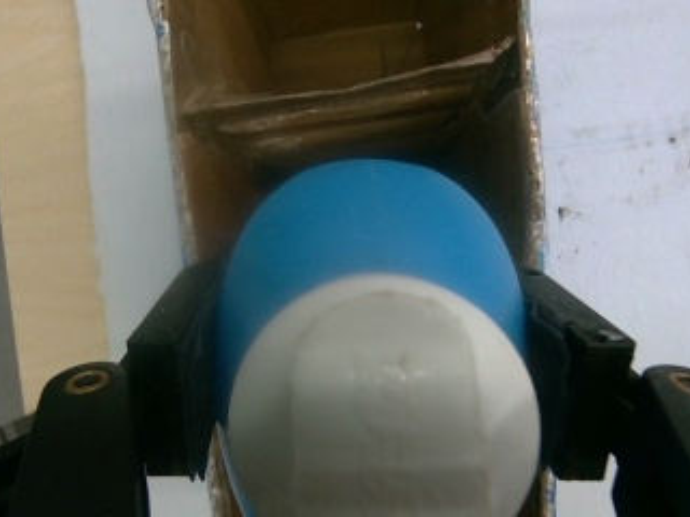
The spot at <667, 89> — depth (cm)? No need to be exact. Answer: Approx. 29 cm
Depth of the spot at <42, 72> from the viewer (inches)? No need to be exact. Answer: Approx. 13 in
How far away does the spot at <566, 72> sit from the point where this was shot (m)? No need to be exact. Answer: Approx. 0.30 m
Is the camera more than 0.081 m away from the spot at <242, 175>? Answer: Yes
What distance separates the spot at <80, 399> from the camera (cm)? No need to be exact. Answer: Approx. 6 cm
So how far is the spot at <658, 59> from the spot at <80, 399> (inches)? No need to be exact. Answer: Approx. 14 in
